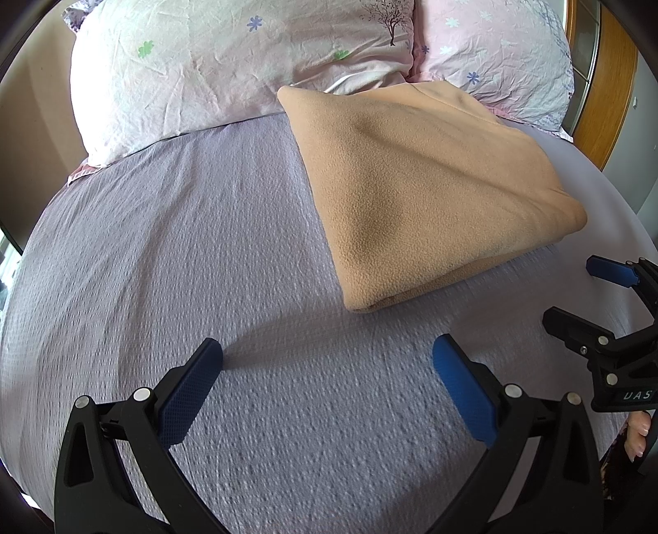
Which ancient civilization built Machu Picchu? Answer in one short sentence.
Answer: The Inca built Machu Picchu.
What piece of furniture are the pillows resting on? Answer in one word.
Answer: Bed
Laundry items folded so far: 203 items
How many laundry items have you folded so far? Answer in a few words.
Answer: 203 items
Which is the far one, the lavender bed sheet at 206,247 or the spot at pixel 198,399? Answer in a sentence.
Answer: Of the pair the lavender bed sheet at 206,247 and the spot at pixel 198,399, the one farther out is the lavender bed sheet at 206,247.
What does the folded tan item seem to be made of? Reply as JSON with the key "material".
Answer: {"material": "fleece"}
Does the spot at pixel 170,261 appear deeper in the image than the tan fleece garment at 428,197? (Y/N)
Answer: Y
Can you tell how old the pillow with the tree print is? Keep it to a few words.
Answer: No, can't tell its age.
